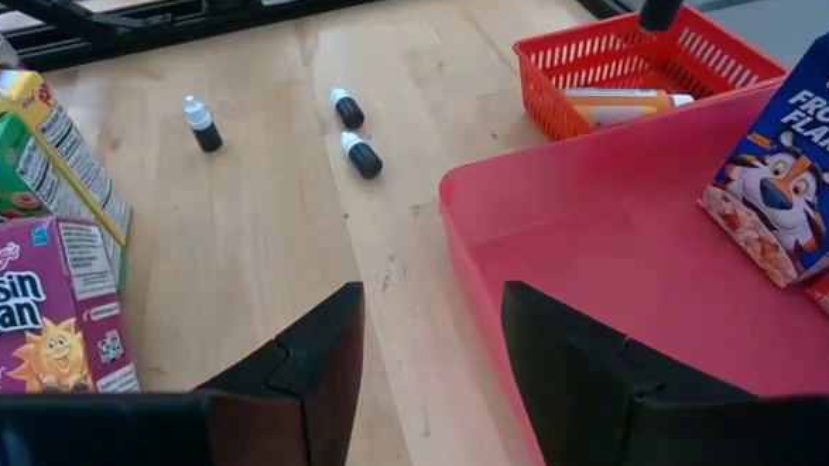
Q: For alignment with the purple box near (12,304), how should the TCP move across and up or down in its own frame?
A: left 185 mm / down 54 mm
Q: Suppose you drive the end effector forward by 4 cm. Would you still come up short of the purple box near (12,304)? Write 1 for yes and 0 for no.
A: 1
